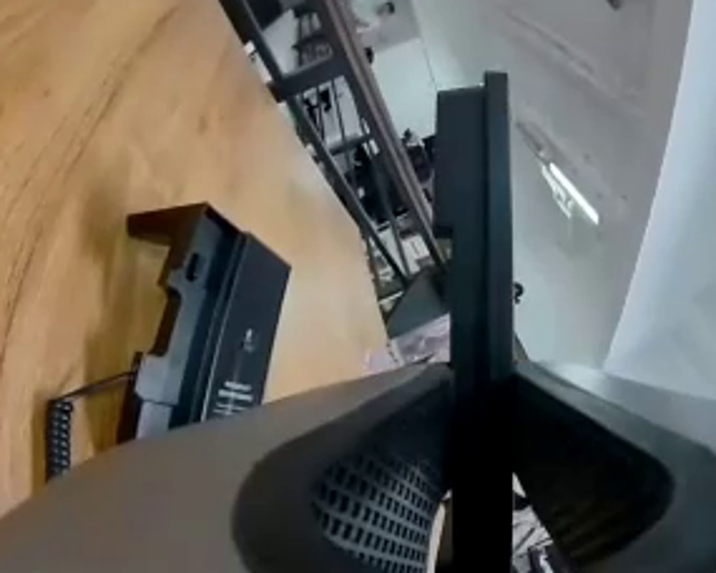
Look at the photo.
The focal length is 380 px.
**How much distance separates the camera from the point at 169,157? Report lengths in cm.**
42.4

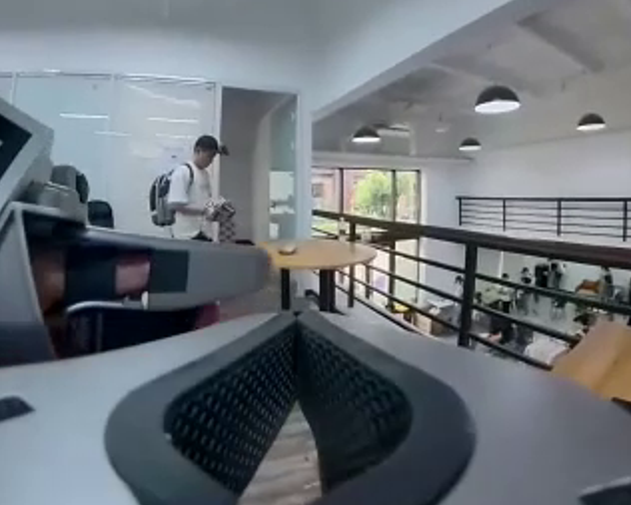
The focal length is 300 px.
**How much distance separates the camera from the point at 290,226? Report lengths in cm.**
344.1

